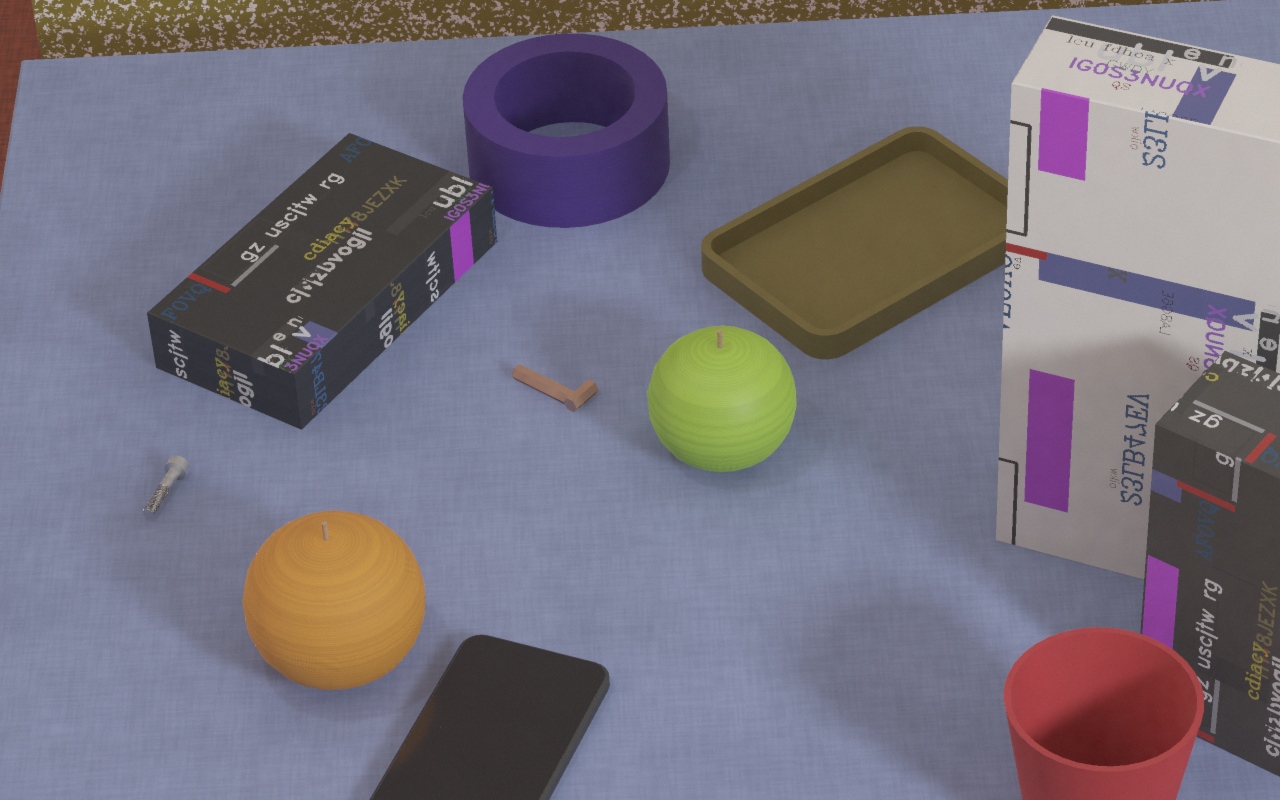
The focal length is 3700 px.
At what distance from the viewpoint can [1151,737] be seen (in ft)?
5.336

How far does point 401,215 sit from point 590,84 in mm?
158

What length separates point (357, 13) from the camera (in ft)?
7.294

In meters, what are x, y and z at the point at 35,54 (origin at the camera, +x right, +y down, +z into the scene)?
(-0.584, -0.334, 3.570)

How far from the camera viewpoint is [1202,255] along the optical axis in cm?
161.1

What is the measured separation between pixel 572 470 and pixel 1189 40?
483mm

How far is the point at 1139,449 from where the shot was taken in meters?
1.699

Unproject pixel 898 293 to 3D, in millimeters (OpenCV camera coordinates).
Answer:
(132, -55, 1892)

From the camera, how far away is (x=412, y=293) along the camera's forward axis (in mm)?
1902

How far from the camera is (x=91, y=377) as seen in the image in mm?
1891

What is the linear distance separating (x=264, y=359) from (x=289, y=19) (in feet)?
1.446

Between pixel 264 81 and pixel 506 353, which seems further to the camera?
pixel 264 81

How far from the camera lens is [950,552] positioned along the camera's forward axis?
1.771 meters

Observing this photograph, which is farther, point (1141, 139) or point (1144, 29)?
point (1144, 29)

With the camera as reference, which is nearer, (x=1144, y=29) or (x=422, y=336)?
(x=422, y=336)

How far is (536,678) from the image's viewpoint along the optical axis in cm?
170.7

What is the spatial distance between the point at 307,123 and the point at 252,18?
200mm
